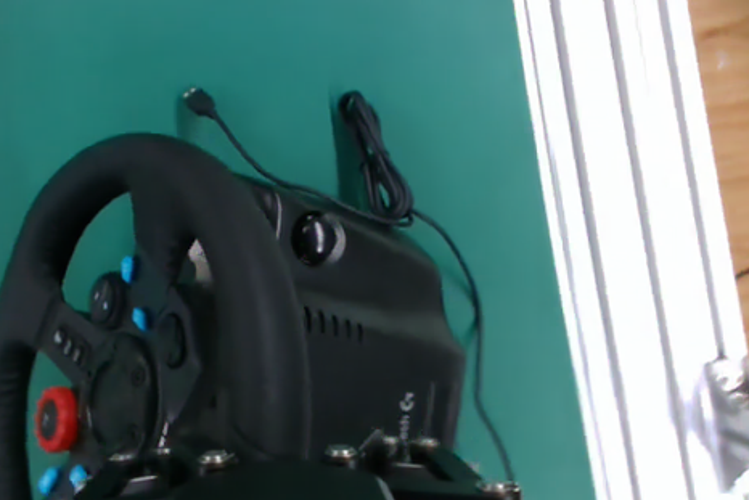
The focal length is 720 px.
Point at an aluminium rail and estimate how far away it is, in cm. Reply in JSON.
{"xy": [627, 229], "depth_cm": 54.8}
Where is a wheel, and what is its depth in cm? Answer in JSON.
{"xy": [187, 323], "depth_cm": 33.6}
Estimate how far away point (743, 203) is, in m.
1.438
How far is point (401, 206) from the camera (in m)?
0.497
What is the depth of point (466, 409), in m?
0.544
